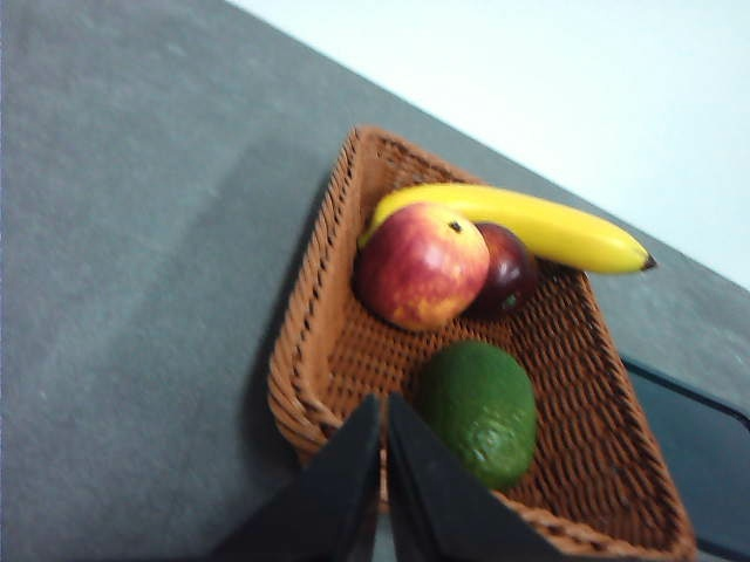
### If a waterline drawn on the image rose steadily from its bottom edge, which of the avocado at column 478, row 412 or the apple at column 422, row 266 would it reach last?
The apple.

### Suppose a grasp at the current spot misses the avocado at column 478, row 412. Seen from the camera, which side of the empty grasp is the avocado at column 478, row 412 on, left or right?
Right.

